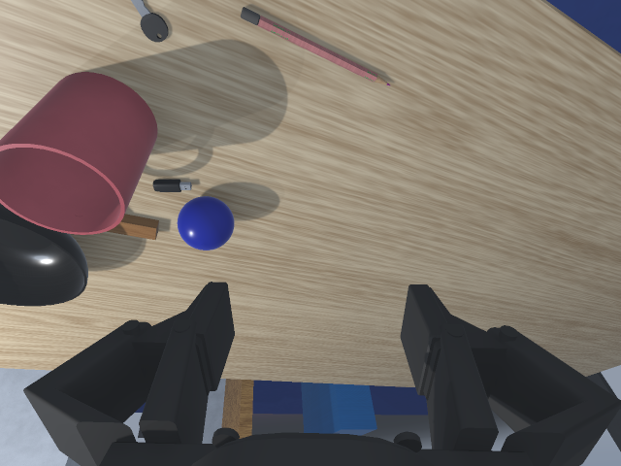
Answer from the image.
The distance from the bowl seen at (x=38, y=263) to the point at (x=211, y=421) is 197 cm.
By my estimate, the plug seen at (x=171, y=185) is 37 cm from the camera.
Between the ball seen at (x=206, y=223) and the pencil seen at (x=310, y=46), the more distant from the lens is the ball.
